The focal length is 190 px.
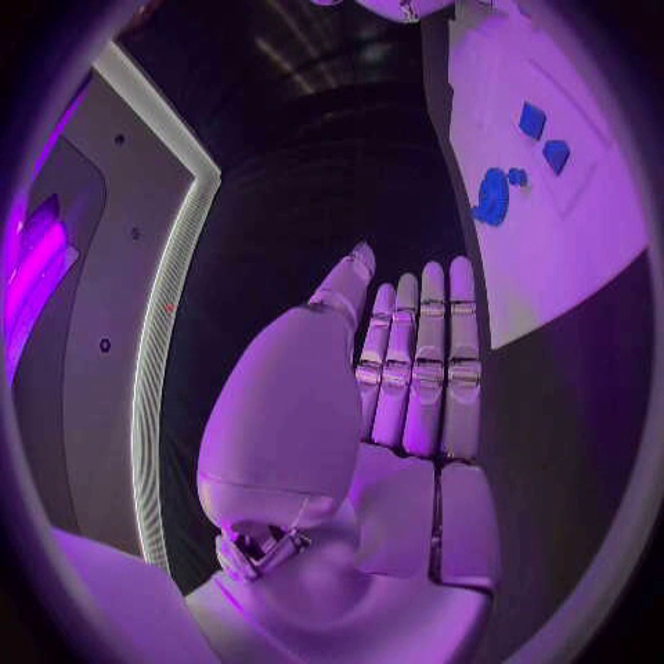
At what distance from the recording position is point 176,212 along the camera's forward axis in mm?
1224

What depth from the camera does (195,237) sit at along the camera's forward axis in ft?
4.452

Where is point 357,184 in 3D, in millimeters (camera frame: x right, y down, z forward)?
(124, -616, 869)

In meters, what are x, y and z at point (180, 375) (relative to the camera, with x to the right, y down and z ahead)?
(-1.074, 0.250, 1.038)

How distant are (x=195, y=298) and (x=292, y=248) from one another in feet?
2.765

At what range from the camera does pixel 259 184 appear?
118.4cm

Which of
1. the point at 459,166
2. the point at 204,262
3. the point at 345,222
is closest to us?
the point at 459,166

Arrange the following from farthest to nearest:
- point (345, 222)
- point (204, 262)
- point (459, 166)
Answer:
point (204, 262)
point (345, 222)
point (459, 166)

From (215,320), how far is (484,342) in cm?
122.1

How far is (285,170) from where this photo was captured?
1.116 meters

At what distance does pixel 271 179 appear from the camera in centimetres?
114.5

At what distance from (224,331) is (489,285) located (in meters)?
1.110

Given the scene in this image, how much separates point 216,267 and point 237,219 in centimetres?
32.2

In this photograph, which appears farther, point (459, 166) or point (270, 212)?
point (270, 212)

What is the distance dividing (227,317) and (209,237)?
0.756 m

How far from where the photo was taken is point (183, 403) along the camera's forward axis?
0.977 meters

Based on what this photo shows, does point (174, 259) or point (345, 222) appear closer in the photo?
point (345, 222)

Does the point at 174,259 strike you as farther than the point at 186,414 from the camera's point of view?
Yes

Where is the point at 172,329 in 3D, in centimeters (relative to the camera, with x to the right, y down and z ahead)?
(-133.7, -0.7, 120.9)

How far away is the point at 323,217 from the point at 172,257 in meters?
1.396

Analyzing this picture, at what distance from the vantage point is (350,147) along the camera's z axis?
3.109 ft

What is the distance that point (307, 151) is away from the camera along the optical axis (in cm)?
109.5

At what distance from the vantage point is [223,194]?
137.6 cm
